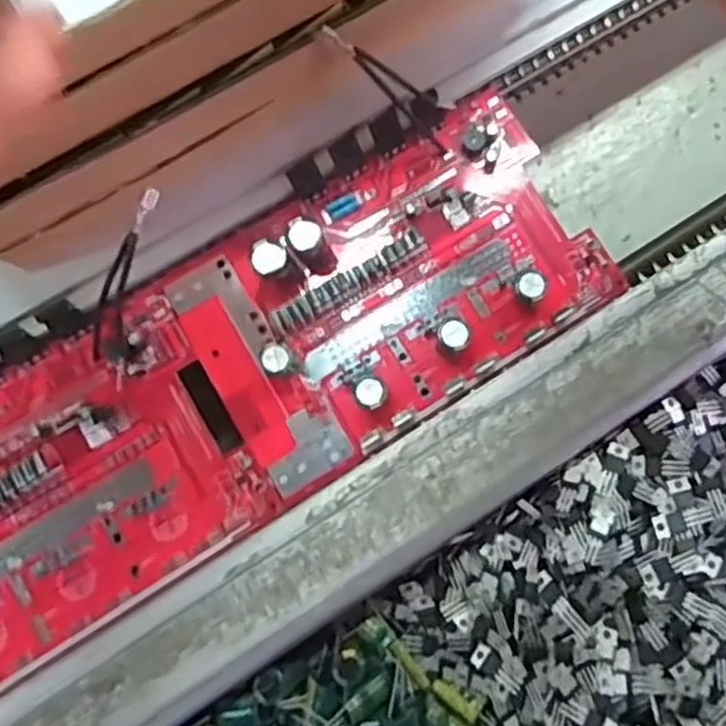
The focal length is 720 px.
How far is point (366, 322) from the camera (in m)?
0.33
